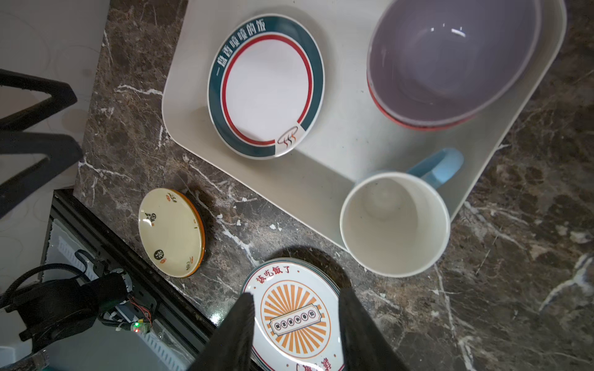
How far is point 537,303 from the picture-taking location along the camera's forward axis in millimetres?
225

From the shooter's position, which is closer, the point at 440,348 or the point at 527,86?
the point at 527,86

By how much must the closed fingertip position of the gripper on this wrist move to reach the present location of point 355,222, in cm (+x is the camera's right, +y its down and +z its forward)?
(6.0, -1.3, 11.9)

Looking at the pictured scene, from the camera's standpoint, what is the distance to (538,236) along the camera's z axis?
0.221 metres

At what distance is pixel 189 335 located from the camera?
401mm

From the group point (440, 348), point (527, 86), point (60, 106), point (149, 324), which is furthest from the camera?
point (149, 324)

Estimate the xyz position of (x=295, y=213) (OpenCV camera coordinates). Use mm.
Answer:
(-1, 31, 235)

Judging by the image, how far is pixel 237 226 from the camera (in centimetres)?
35.0

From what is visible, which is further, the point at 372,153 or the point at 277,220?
the point at 277,220

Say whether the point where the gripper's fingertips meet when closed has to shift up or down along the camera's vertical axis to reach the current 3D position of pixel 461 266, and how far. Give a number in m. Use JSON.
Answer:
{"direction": "down", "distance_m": 0.042}

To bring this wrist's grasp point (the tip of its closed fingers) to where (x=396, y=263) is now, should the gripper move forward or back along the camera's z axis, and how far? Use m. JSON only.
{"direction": "forward", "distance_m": 0.085}

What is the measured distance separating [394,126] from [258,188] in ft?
0.593

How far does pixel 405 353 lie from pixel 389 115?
0.941 ft

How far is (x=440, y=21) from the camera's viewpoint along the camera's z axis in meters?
0.191

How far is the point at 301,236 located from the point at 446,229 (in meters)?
0.195

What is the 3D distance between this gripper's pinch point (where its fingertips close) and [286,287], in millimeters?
244

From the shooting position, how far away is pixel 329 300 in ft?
0.963

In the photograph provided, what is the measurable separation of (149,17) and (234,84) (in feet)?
0.800

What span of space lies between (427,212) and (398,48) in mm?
153

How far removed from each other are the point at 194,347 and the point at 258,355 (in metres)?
0.145

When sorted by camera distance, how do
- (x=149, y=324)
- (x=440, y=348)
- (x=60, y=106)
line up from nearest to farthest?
(x=60, y=106), (x=440, y=348), (x=149, y=324)

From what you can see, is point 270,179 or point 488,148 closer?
point 488,148

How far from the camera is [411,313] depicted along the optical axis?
0.880 ft

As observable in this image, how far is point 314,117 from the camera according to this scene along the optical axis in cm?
26.5

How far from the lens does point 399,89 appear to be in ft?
0.697

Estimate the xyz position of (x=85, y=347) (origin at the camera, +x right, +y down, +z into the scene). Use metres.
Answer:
(-0.537, 0.389, 0.525)

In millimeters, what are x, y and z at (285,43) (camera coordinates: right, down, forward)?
(-16, -177, 279)
